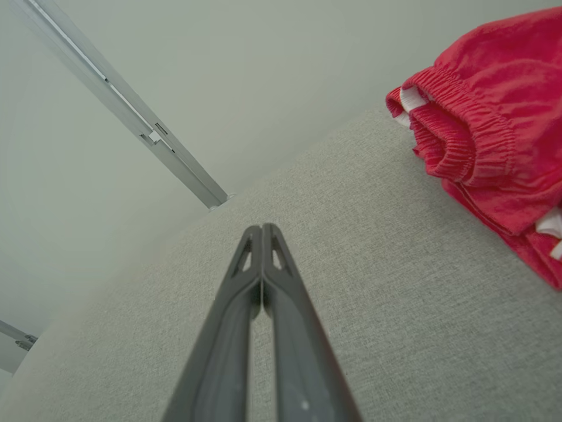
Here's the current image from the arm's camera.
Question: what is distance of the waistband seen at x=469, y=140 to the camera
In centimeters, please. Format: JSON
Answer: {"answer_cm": 17.8}

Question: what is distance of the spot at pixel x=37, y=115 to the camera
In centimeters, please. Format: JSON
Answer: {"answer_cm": 62.4}

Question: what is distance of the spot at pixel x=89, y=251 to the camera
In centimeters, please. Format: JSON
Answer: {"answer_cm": 85.6}

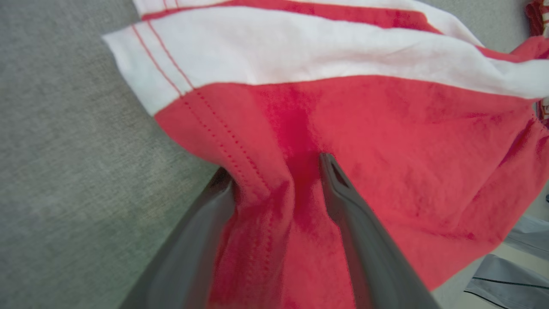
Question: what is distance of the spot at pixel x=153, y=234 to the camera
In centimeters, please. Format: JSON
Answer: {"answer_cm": 9.5}

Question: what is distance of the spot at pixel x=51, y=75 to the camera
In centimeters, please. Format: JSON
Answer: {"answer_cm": 8.1}

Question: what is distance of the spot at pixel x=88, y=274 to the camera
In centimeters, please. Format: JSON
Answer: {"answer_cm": 8.5}

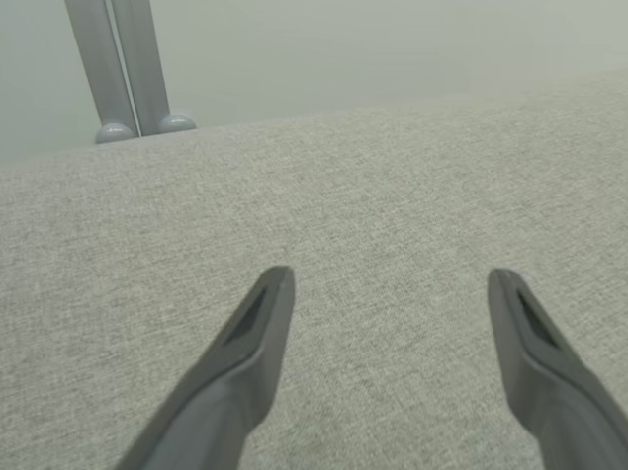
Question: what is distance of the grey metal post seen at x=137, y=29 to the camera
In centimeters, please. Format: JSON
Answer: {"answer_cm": 52.1}

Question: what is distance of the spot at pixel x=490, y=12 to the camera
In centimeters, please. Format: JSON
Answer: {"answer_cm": 65.4}

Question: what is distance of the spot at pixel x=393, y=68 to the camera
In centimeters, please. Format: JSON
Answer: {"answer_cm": 64.9}

